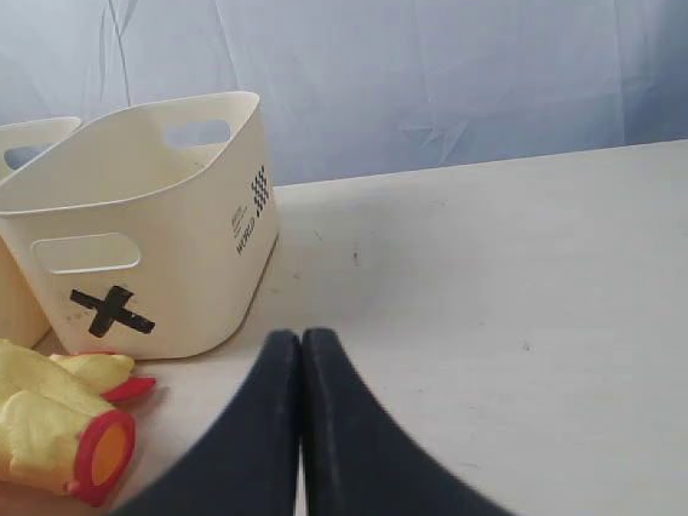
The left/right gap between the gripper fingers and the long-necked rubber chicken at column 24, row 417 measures 14.8 cm left.
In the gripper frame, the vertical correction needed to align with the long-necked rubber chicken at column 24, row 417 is 14.6 cm down.
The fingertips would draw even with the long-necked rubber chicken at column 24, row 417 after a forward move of 16.9 cm.
